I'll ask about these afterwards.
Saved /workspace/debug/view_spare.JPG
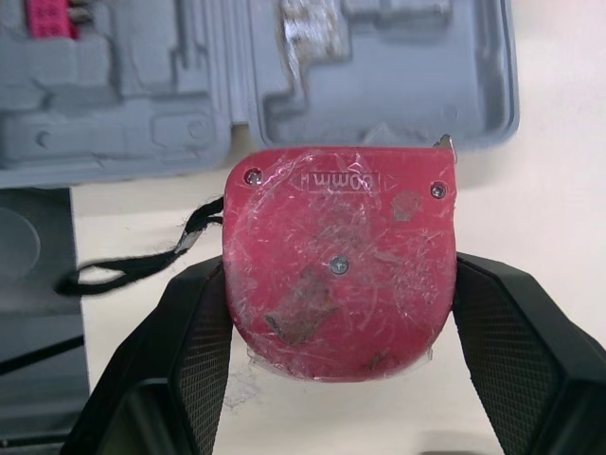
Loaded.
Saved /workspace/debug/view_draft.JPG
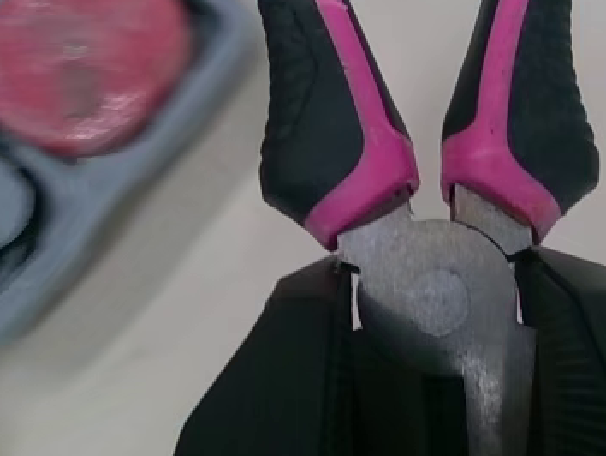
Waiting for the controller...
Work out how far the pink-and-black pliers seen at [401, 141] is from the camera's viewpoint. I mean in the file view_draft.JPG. 84 mm.
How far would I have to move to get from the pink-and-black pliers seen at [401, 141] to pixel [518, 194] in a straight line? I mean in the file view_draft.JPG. 16 mm.
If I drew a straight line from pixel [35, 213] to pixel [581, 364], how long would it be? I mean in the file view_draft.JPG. 166 mm.
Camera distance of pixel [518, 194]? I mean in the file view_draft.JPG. 82 mm.
